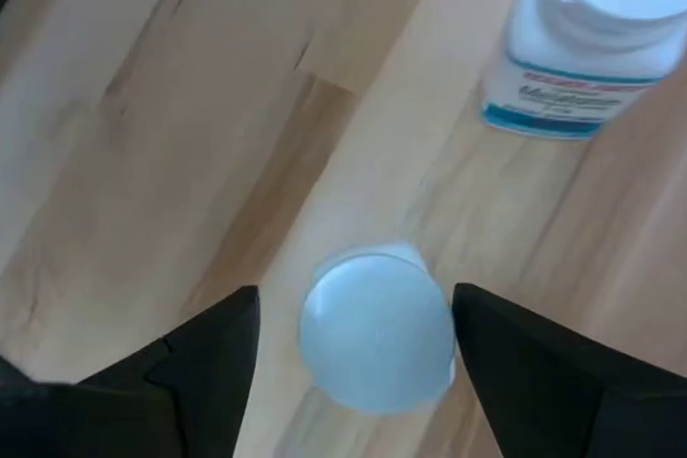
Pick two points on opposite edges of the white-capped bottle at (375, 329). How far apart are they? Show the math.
Real size ≈ 3.9 cm
Edges: (298, 341), (452, 319)
Apparent size = √((452 − 298)² + (341 − 319)²) = 156 px
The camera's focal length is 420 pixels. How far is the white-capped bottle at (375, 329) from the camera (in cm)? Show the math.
Distance from the camera = focal length × real size ÷ apparent size = 420 × 3.9 ÷ 156 = 10.5 cm
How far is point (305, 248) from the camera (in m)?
0.20
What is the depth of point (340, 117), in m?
0.20
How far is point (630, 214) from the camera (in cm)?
17.0
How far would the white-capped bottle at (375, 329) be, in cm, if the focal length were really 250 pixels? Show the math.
Distance from the camera = focal length × real size ÷ apparent size = 250 × 3.9 ÷ 156 = 6.2 cm
